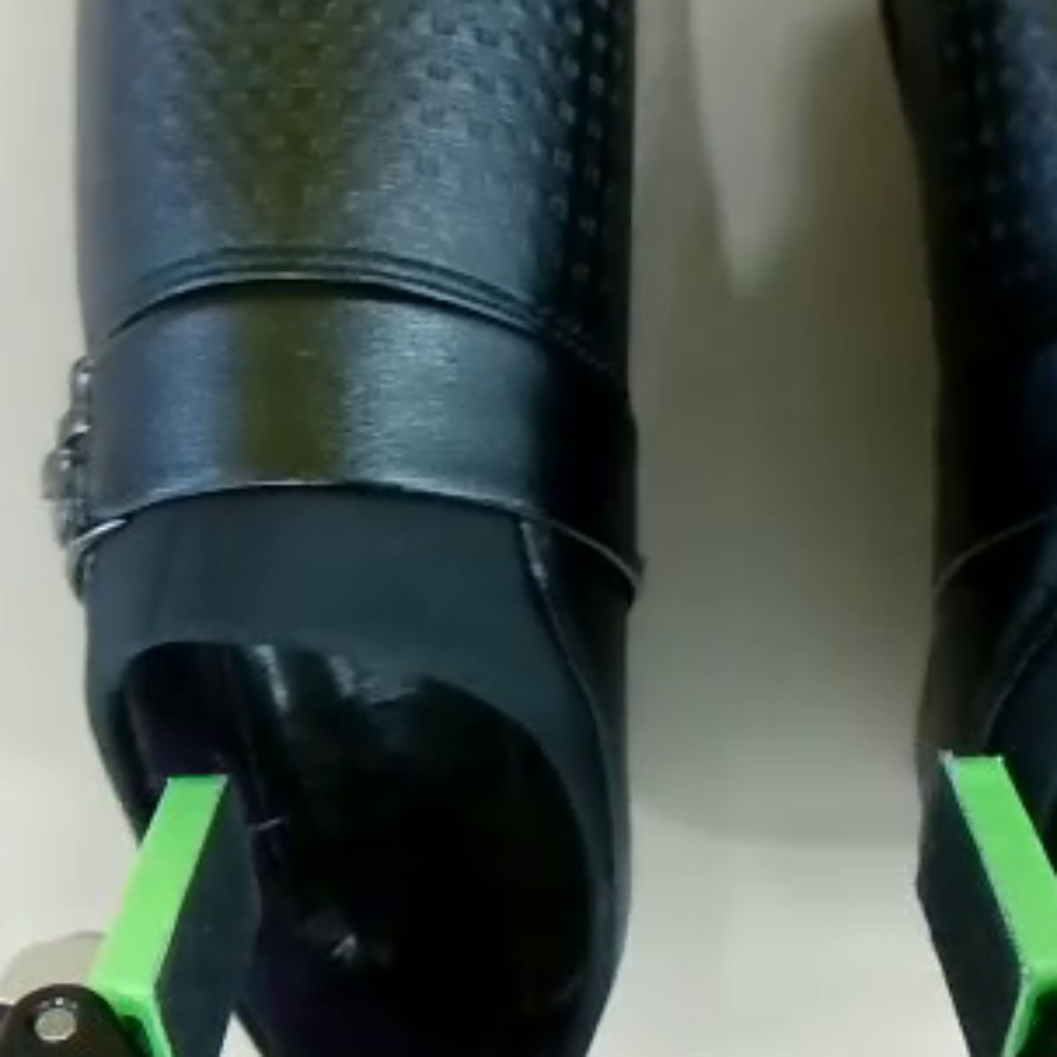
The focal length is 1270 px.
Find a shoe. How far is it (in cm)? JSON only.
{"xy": [347, 525], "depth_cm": 13.3}
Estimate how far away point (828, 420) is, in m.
0.218
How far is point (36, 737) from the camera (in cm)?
25.6
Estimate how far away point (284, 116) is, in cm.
14.1
